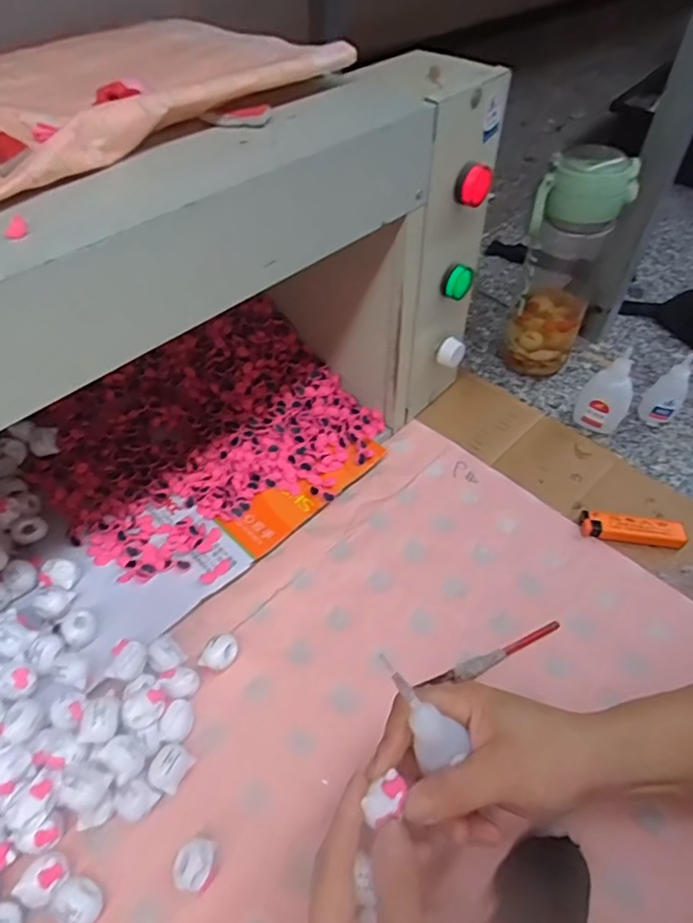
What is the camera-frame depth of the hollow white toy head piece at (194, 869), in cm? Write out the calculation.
Edges: (195, 837), (195, 893)
True size parallel to the image plane ≈ 3.1 cm
Size in pixels = 893 - 837 = 56 px
Focal length ≈ 570 px
Depth = focal length * true size / size in pixels = 570 * 3.1 / 56 = 31.6 cm
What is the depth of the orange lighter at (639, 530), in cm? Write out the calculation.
Edges: (578, 523), (688, 537)
True size parallel to the image plane ≈ 9.4 cm
Size in pixels = sqrt((688 - 578)^2 + (537 - 523)^2) = 111 px
Depth = focal length * true size / size in pixels = 570 * 9.4 / 111 = 48.3 cm
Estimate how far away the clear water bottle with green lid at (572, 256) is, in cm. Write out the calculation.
Edges: (609, 146), (514, 371)
True size parallel to the image plane ≈ 25.0 cm
Size in pixels = sqrt((609 - 514)^2 + (371 - 146)^2) = 244 px
Depth = focal length * true size / size in pixels = 570 * 25.0 / 244 = 58.4 cm
